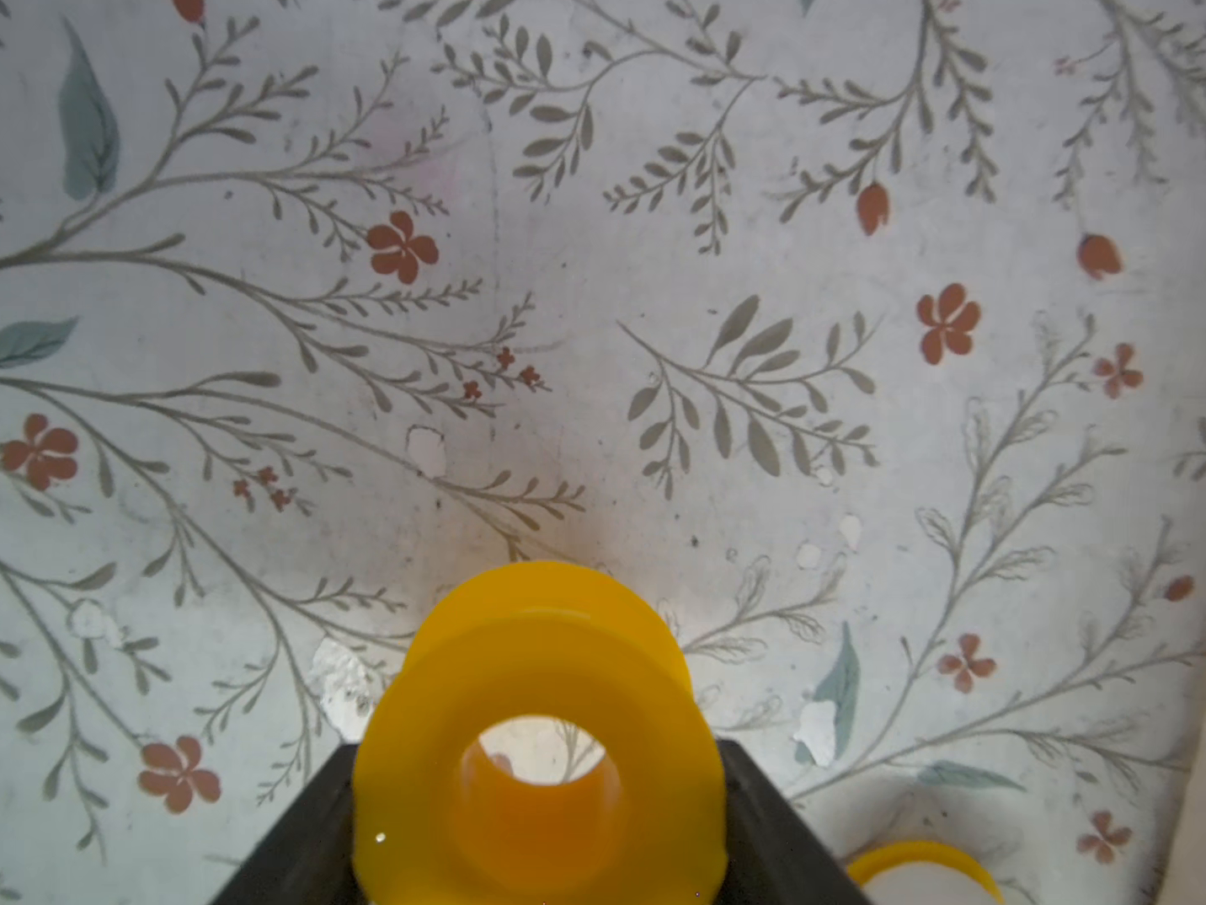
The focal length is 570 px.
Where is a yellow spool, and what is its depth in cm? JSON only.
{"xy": [475, 840], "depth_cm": 8.0}
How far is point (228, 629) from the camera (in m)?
0.131
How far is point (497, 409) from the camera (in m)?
0.128
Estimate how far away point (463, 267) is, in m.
0.125
